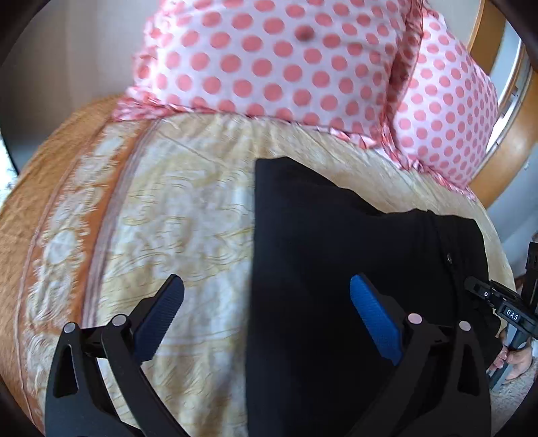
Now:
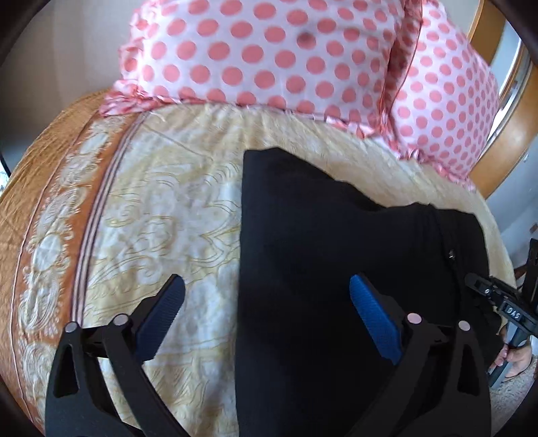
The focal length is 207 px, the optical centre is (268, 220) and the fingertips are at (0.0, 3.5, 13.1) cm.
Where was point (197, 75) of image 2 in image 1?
[209, 86]
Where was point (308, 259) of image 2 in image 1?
[314, 257]
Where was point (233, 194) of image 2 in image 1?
[244, 198]
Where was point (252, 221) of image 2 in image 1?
[263, 224]
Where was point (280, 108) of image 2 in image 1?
[287, 120]
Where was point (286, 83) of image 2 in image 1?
[293, 96]
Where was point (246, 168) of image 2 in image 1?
[257, 175]
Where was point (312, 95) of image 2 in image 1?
[317, 108]
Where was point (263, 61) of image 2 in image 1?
[272, 75]
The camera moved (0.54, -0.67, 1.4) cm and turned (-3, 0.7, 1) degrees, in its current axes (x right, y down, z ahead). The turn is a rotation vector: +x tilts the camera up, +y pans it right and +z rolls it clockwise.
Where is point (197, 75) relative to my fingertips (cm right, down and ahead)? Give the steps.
In image 1: (209, 86)
Lens distortion: too large to triangulate
Estimated depth ≈ 21.9 cm
Right of the camera ≈ -9.6 cm
Down from the camera ≈ -19.7 cm
Offset = (right, down, depth) - fingertips = (-9.6, -19.7, 21.9) - (0.0, 3.5, 13.1) = (-9.6, -23.2, 8.8) cm
Would the fingertips close on that exact spot? no
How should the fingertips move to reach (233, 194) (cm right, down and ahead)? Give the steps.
In image 1: (244, 198)
Lens distortion: small
With the camera's turn undone = (244, 198) rotated by (3, -0.7, -1) degrees = (241, 187)
Disparity in x = 241 - 233 = 8 px, too small to triangulate
Estimated depth ≈ 17.6 cm
Right of the camera = (x - centre x) · depth / focal length = (233 - 268) · 17.6 / 207 = -3.0 cm
Down from the camera = (y - centre y) · depth / focal length = (194 - 220) · 17.6 / 207 = -2.2 cm
Offset = (right, down, depth) - fingertips = (-3.0, -2.2, 17.6) - (0.0, 3.5, 13.1) = (-3.0, -5.7, 4.5) cm
Would the fingertips close on that exact spot? no
